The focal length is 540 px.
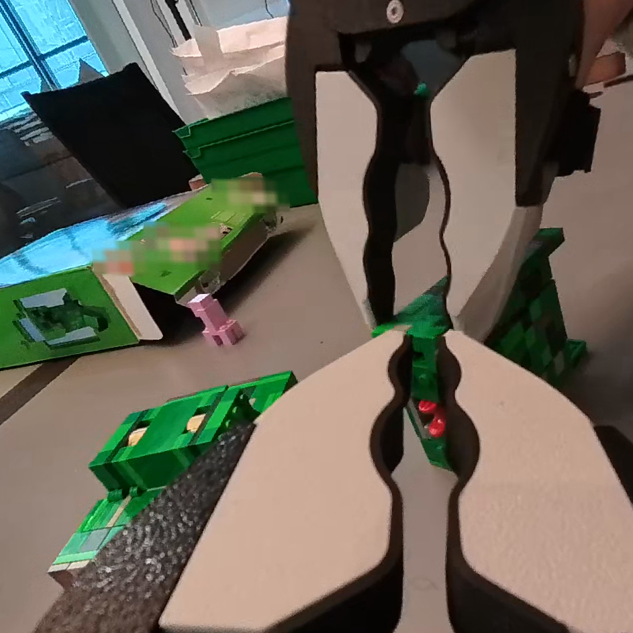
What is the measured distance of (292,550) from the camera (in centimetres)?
7.1

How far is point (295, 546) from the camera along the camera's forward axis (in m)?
0.07

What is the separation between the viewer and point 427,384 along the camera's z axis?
0.636ft

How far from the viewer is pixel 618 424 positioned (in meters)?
0.20

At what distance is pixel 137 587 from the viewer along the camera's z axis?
0.07 meters

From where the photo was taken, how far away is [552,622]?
0.183ft

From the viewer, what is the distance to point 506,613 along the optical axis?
0.06 m
